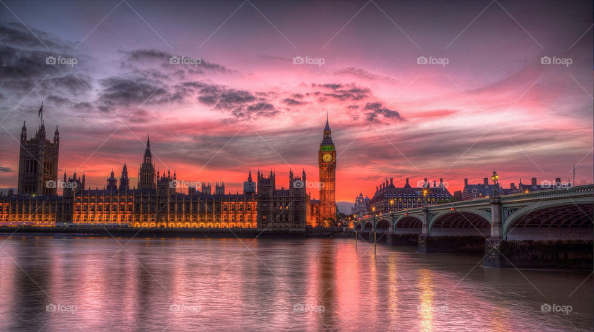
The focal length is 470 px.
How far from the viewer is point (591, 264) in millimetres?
40531

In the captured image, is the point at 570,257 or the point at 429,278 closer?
the point at 429,278

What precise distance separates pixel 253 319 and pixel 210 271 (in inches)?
708

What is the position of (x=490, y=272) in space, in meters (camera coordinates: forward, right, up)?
(37.03, 15.16, -8.32)

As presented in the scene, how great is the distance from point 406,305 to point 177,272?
18.9 metres

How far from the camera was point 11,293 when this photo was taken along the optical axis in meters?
24.0

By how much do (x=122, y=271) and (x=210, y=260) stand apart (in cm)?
1151

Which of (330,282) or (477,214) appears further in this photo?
(477,214)

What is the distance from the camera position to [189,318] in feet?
59.1

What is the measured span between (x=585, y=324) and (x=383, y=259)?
101 ft

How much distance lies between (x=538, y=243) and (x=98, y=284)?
35228 mm

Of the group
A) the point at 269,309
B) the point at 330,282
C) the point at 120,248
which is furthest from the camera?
the point at 120,248

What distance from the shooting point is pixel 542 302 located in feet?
77.0

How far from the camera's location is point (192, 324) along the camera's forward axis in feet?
55.9

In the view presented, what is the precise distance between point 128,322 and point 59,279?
1536 cm

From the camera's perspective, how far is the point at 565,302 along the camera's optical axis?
23625mm

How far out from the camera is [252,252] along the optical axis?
60281mm

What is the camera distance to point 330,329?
16594 mm

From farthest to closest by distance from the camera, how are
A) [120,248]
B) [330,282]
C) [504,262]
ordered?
[120,248] > [504,262] > [330,282]

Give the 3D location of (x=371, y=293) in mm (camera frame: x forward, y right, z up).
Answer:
(24953, 3927, -6714)

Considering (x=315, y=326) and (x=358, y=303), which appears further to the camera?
(x=358, y=303)

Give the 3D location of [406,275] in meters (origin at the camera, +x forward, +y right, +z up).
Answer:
(34.16, 7.87, -7.90)

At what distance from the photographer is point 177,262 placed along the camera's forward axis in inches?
1706
